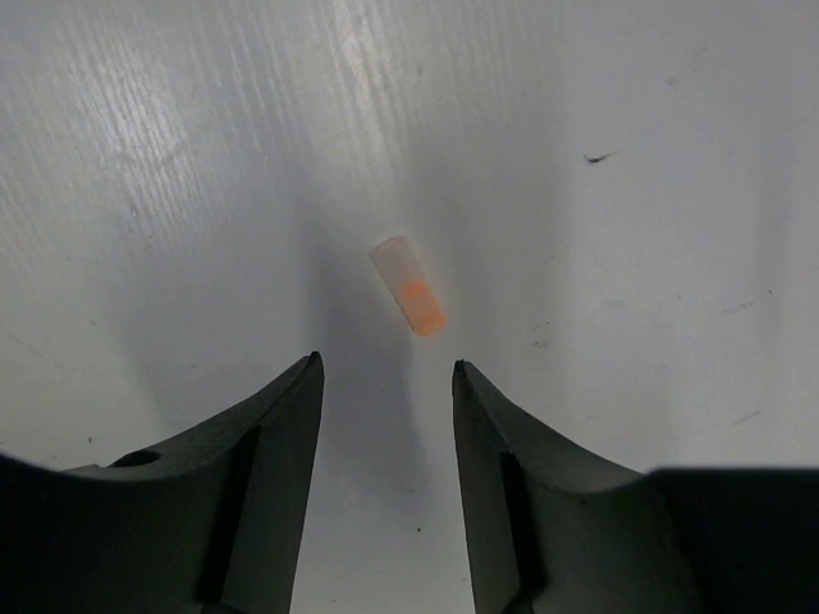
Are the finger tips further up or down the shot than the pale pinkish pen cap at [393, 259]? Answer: down
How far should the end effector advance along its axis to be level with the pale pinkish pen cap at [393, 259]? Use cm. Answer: ~5.5 cm
